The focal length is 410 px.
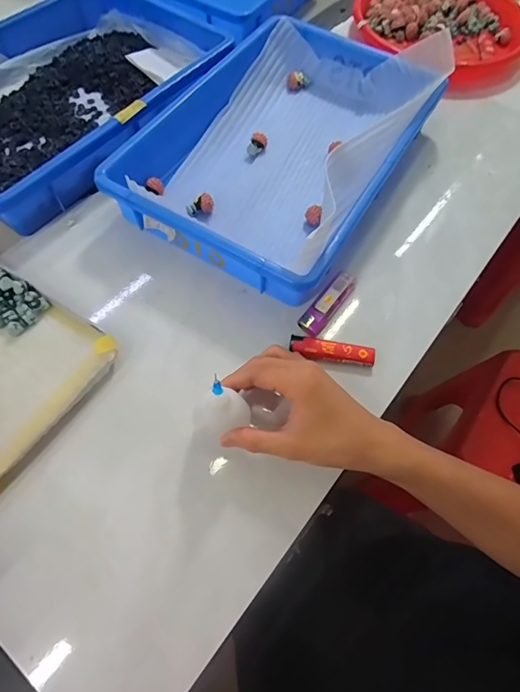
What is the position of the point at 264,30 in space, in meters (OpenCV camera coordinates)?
(0.005, -0.405, 0.529)

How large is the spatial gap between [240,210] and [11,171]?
10.44 inches

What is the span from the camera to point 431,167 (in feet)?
1.680

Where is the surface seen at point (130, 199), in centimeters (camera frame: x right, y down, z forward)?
(-12.2, -13.9, 39.0)

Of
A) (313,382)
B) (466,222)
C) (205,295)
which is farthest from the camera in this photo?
(466,222)

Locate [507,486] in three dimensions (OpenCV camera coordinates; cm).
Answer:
(19.7, 11.2, 32.9)

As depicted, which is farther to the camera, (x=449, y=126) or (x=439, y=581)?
(x=449, y=126)

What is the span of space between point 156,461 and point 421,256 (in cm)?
33.8

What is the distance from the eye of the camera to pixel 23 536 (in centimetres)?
30.7

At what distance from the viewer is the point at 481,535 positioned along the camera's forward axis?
1.071ft

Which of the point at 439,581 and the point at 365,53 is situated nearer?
the point at 439,581

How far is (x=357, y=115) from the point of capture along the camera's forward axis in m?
0.541

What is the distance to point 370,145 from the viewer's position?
1.538 feet

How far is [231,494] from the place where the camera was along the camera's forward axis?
32.5 centimetres

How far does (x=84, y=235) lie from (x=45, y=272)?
0.187 feet

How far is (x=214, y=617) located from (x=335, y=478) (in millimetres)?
130

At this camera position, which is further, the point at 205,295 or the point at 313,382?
the point at 205,295

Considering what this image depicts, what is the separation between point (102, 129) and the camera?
436 mm

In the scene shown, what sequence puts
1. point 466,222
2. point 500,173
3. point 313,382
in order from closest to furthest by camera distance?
point 313,382 → point 466,222 → point 500,173

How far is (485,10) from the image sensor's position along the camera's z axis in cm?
65.2

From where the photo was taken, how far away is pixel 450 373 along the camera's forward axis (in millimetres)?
1172

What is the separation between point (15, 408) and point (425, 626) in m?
0.448

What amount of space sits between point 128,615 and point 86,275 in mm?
306
